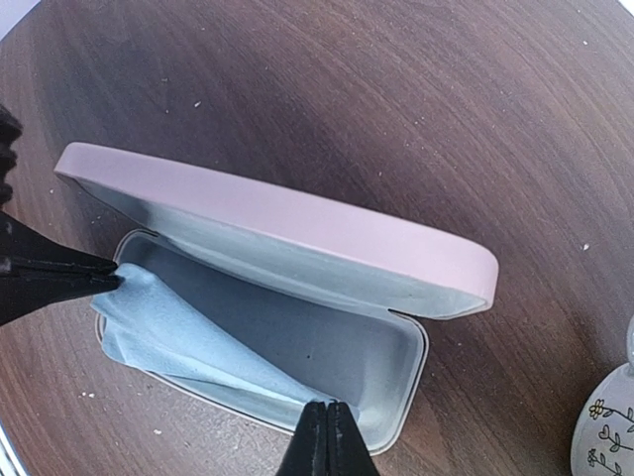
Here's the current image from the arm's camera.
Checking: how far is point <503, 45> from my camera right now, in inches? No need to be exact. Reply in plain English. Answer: The range from the camera to point <503, 45> is 7 in.
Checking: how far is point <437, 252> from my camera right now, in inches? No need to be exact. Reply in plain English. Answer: The range from the camera to point <437, 252> is 3 in.
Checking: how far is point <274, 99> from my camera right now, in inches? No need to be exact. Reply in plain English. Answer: The range from the camera to point <274, 99> is 7 in.
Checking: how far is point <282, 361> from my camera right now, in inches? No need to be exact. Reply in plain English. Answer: The range from the camera to point <282, 361> is 6 in.
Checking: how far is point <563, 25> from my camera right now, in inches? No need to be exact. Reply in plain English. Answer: The range from the camera to point <563, 25> is 8 in.
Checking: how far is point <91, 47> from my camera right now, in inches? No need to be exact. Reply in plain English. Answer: The range from the camera to point <91, 47> is 8 in.
